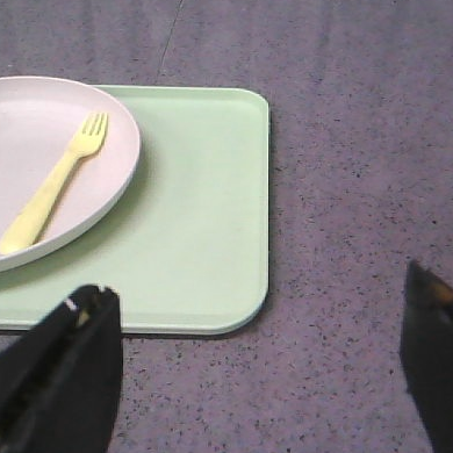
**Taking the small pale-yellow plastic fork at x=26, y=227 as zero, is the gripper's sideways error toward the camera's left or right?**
right

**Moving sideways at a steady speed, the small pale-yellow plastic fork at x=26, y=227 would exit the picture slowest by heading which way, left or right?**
right

